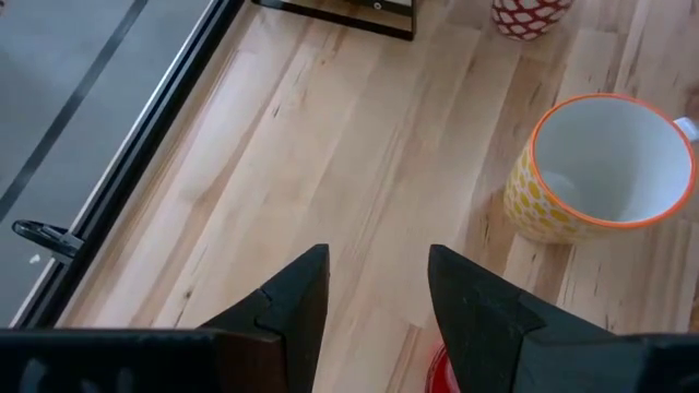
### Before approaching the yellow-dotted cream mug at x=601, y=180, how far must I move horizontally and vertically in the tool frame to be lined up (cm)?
You'd move 17.8 centimeters right and 2.1 centimeters down.

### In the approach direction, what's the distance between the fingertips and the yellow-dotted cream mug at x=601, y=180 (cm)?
15.8 centimeters along the approach axis.

